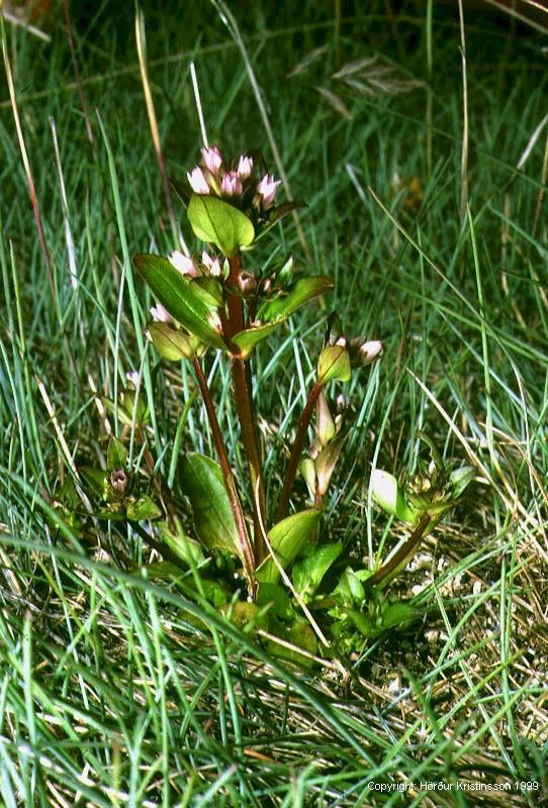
Query: Give the depth of the flower cluster at (233, 180) relative to the camera. No need to be exact.
Result: 0.26 meters
Query: Estimate depth: the flowering plant. No need to be exact.
Result: 0.29 meters
Query: How far are the flower cluster at (233, 180) and the flowering plant at (209, 486) from each other? No need to be exact.
Result: 0.07 meters
Query: How much distance separates the camera from the plant stem at (246, 411)? No need to be exact.
Result: 0.27 meters
Query: Is the camera more than 0.19 meters away from the surface at (292, 688)? Yes or no?
Result: yes
Query: Find the depth of the surface at (407, 632). No need to be exact.
Result: 0.28 meters
Query: Depth of the surface at (227, 558) from the viewer? No need to be exact.
Result: 0.29 meters
Query: how far is the plant stem at (246, 411) from the surface at (227, 558) in real life
No need to be exact.
Result: 0.04 meters
